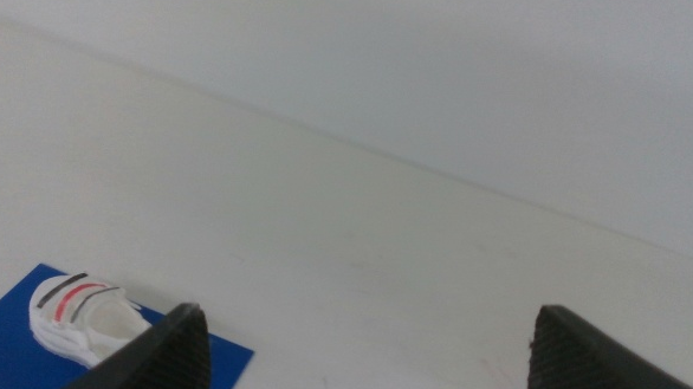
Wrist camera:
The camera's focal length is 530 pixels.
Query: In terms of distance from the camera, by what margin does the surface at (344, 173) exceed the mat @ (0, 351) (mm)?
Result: 200 mm
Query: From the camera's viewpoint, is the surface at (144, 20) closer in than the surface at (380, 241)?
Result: no
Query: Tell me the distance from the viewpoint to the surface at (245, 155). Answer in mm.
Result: 570 mm
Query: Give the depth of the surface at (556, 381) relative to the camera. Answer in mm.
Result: 106 mm
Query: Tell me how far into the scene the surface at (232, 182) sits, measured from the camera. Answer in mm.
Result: 538 mm
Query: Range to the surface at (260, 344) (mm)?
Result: 426 mm
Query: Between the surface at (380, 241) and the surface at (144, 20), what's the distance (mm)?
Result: 381 mm
